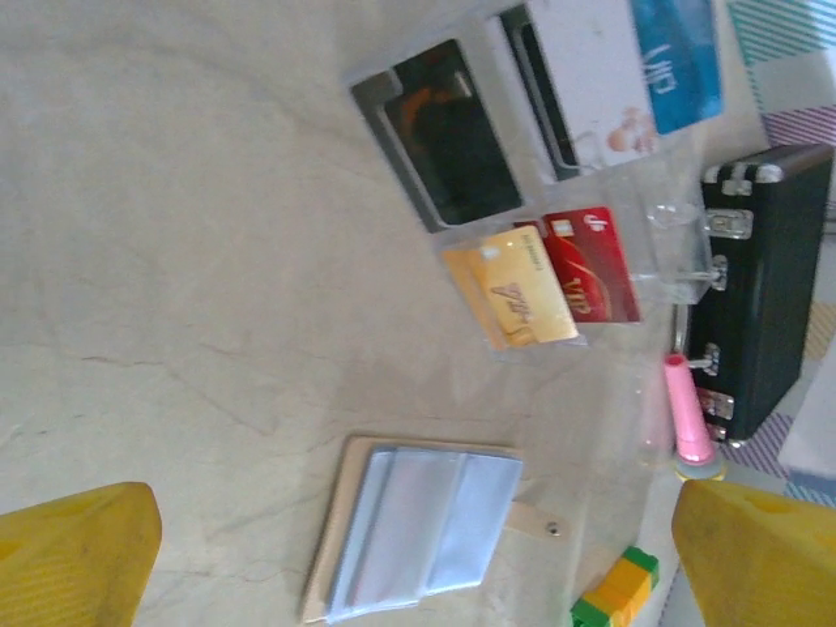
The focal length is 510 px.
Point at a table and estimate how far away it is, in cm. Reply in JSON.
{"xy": [170, 261], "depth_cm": 19.8}
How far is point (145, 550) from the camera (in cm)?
8.9
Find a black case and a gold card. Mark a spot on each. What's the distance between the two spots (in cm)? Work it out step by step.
Black case: pixel (764, 274), depth ≈ 48.6 cm
Gold card: pixel (516, 290), depth ≈ 29.5 cm
Offset in the image plane ≈ 27.9 cm
Depth offset = 48.6 − 29.5 = 19.1 cm
Straight-line distance = √(offset in the image plane² + depth offset²) = √(27.9² + 19.1²) = 33.8 cm
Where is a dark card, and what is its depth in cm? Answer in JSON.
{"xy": [451, 131], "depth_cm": 23.3}
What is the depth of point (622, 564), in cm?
53.5
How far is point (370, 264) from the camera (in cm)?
26.1
